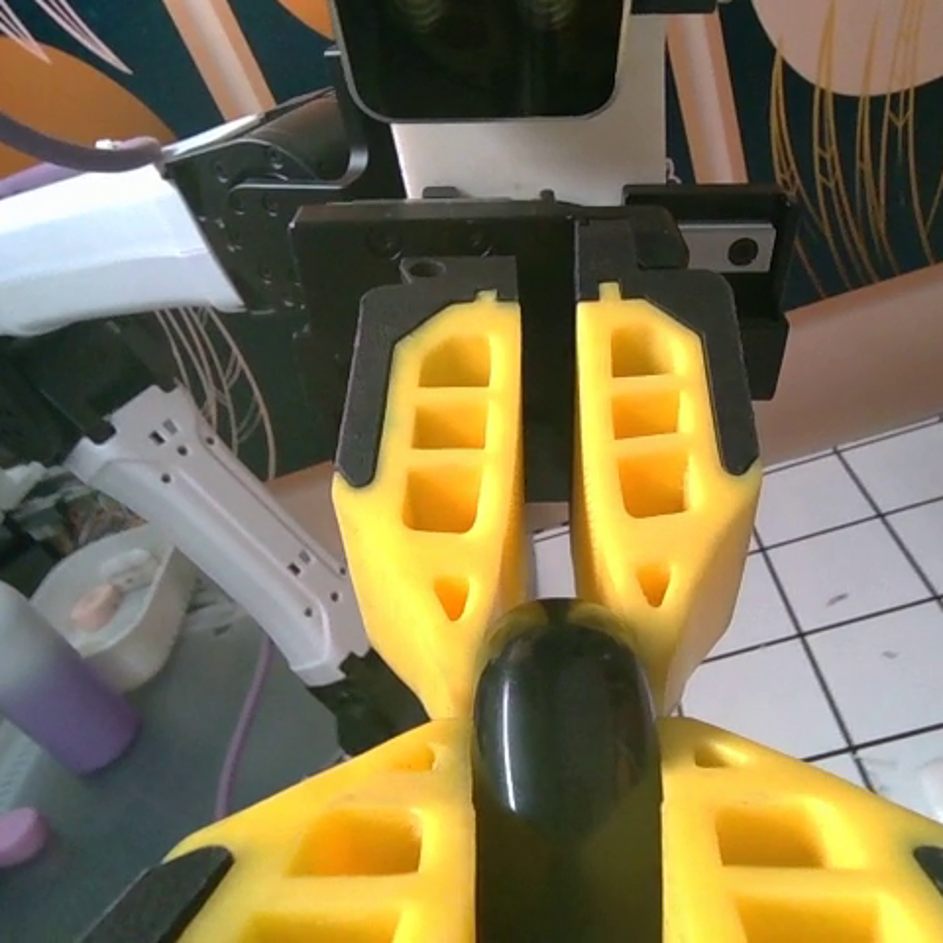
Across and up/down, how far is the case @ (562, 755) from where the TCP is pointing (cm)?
Left by 0.1 cm and up by 1.7 cm

